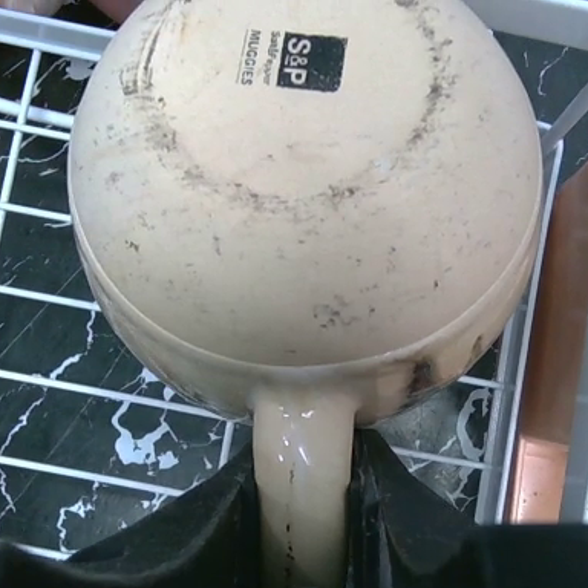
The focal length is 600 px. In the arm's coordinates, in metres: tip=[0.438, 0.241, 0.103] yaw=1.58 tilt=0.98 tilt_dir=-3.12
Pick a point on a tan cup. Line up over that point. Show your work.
Tan cup: at (307, 196)
Where the gripper would land: (313, 439)
Offset right in the image ≈ 0.000 m
Offset up in the image ≈ 0.041 m
Image right, in the arm's axes = (cos(yaw), sin(yaw)) = (cos(1.58), sin(1.58)) = (-0.009, 1.000)
Image up, in the arm's axes = (-sin(yaw), cos(yaw)) = (-1.000, -0.009)
Move = offset right × image right + offset up × image up = 0.000 × (-0.009, 1.000) + 0.041 × (-1.000, -0.009) = (-0.041, 0.000) m
New position = tip + move = (0.438, 0.241) + (-0.041, 0.000) = (0.397, 0.241) m
Length of the move = √((-0.041)² + 0.000²) = 0.041 m
Lined up already (within 0.02 m)? 0.041 ≥ 0.02, so no
